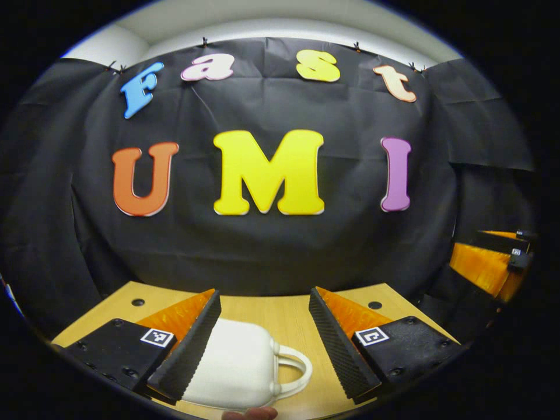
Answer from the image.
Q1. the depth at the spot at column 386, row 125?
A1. 53 cm

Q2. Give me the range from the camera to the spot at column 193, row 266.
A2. 53 cm

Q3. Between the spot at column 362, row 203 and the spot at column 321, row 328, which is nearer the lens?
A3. The spot at column 321, row 328

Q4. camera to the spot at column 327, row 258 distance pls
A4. 57 cm

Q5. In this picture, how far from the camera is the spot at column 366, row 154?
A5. 54 cm

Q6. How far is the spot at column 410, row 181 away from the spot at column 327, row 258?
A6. 45 cm

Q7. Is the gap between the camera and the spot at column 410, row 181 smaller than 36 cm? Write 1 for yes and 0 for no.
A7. 0

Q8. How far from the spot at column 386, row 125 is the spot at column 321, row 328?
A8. 72 cm

